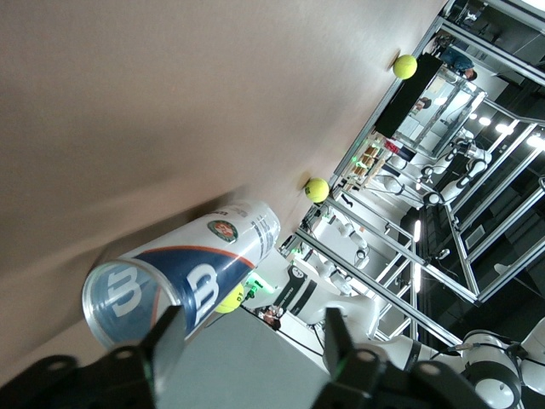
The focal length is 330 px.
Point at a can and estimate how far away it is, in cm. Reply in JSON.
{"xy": [184, 276], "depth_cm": 20.7}
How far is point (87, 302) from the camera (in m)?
0.201
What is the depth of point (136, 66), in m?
0.143
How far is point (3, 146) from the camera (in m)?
0.113
